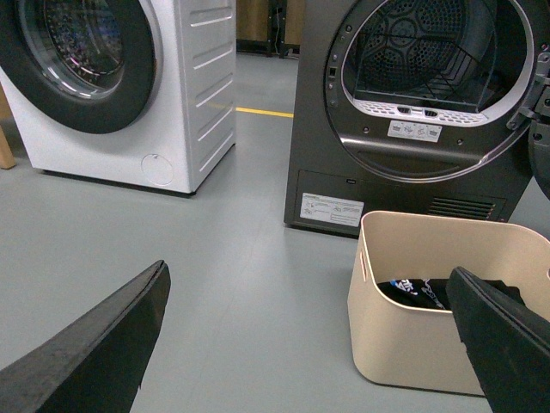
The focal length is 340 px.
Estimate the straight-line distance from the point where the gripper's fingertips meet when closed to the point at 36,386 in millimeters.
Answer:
68

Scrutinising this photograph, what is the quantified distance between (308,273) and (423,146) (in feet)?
1.403

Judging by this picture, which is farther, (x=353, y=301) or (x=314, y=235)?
(x=314, y=235)

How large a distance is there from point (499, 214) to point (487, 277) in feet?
0.663

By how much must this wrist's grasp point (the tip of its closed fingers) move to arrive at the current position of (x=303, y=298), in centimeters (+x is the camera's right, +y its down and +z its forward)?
(5.8, 18.3, 69.9)

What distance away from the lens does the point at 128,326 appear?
0.076 meters

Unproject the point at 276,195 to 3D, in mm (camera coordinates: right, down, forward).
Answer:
(6, -55, 1207)

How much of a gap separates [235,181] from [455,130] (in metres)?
0.742

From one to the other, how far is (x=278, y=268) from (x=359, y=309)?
296mm

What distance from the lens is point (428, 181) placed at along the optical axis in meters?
0.873

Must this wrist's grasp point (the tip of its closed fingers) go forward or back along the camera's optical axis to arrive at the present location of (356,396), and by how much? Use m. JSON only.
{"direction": "forward", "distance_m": 0.497}

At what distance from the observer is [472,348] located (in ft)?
0.297

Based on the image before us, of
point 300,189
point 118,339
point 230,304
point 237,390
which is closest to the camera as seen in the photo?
point 118,339

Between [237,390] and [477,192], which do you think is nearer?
[237,390]

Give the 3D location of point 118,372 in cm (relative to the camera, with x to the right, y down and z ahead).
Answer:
(-3.5, 3.6, 7.5)

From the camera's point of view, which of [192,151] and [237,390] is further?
[192,151]

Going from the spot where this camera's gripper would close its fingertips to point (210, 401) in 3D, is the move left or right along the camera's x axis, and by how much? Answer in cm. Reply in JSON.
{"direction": "left", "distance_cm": 12.0}

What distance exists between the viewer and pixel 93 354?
0.212 feet

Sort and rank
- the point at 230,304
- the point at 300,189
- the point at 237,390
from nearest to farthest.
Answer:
the point at 237,390, the point at 230,304, the point at 300,189

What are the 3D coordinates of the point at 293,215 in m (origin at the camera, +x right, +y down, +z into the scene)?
(0.056, 0.012, 1.019)

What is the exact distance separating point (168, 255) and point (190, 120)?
41.0 cm

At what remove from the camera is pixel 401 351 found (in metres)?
0.563

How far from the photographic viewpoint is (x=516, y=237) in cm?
71.6

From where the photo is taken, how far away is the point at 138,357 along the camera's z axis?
0.085 meters

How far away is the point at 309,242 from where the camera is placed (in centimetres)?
99.3

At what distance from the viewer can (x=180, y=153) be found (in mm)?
1064

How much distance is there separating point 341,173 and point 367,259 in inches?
14.75
